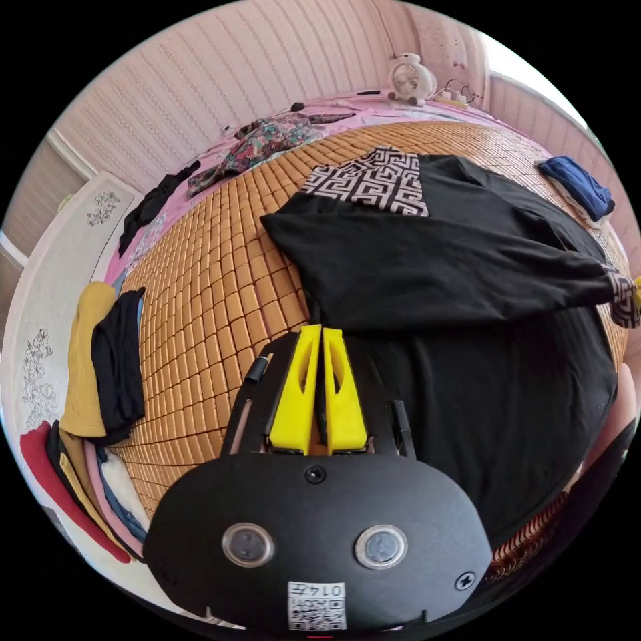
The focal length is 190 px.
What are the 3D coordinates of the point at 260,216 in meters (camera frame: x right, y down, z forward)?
(-0.100, -0.170, 0.254)

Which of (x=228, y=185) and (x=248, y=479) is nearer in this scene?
(x=248, y=479)

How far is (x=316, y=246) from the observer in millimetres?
212

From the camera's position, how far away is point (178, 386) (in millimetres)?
217

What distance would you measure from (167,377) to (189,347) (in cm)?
7.3

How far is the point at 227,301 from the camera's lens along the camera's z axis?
234 millimetres

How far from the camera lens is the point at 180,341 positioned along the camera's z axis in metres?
0.24

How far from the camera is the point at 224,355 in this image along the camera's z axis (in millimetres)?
210

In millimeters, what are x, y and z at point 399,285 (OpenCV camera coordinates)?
(75, -41, 177)

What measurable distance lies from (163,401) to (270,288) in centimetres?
25.4

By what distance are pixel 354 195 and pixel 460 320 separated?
8.51 inches

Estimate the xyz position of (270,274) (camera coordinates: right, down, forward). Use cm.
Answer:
(-6.9, -6.5, 23.0)

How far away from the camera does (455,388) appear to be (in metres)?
0.14

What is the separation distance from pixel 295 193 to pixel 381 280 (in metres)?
0.21

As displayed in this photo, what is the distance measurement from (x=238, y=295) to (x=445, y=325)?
0.794 feet

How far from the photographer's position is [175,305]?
0.27m

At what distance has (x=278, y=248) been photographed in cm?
24.1

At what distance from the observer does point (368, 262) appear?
0.634 ft

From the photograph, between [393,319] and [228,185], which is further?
[228,185]

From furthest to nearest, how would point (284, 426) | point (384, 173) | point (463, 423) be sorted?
point (384, 173) > point (463, 423) > point (284, 426)

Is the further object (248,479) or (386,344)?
(386,344)

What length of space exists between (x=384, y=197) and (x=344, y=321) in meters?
0.19

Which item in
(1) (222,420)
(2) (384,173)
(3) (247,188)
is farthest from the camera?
(3) (247,188)
